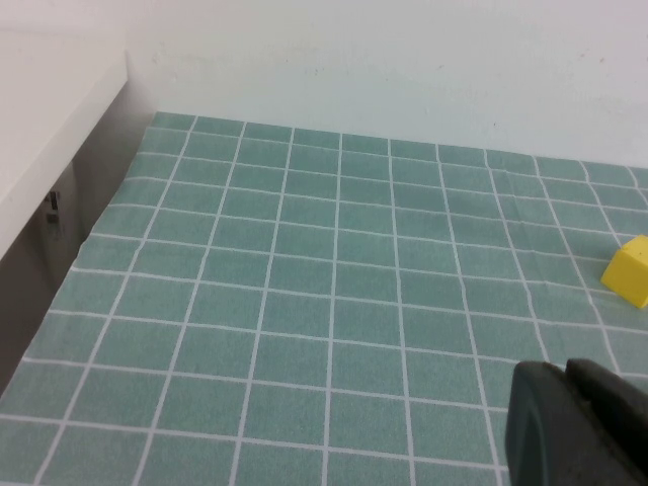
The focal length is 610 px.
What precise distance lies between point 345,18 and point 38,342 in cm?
38.2

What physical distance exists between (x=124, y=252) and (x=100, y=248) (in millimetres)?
17

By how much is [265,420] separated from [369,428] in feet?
0.198

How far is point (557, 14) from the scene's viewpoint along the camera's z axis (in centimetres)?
55.9

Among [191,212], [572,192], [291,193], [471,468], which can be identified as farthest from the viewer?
[572,192]

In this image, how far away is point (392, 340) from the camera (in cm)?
41.7

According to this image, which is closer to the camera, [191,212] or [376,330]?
[376,330]

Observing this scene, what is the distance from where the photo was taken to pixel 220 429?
349 mm

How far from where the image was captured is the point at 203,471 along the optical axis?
0.329m

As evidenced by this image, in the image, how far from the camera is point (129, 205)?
502 millimetres

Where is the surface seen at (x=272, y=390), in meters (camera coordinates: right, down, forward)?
(-0.032, 0.085, 0.374)

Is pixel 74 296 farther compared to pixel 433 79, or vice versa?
pixel 433 79

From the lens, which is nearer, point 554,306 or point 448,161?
point 554,306

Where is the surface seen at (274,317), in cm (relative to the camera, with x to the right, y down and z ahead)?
(-3.5, 4.6, 42.1)

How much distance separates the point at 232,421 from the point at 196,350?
58 mm

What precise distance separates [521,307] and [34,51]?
0.483 metres

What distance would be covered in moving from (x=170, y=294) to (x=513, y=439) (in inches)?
13.57

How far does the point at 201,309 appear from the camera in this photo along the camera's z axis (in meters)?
0.419

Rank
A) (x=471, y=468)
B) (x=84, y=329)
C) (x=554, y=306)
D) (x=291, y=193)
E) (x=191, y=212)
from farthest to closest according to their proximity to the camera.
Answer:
(x=291, y=193) → (x=191, y=212) → (x=554, y=306) → (x=84, y=329) → (x=471, y=468)

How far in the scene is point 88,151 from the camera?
666mm

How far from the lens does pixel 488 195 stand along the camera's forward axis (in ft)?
1.890

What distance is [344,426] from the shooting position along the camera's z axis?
0.360 meters

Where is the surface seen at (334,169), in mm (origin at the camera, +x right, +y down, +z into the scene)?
(8, -76, 581)
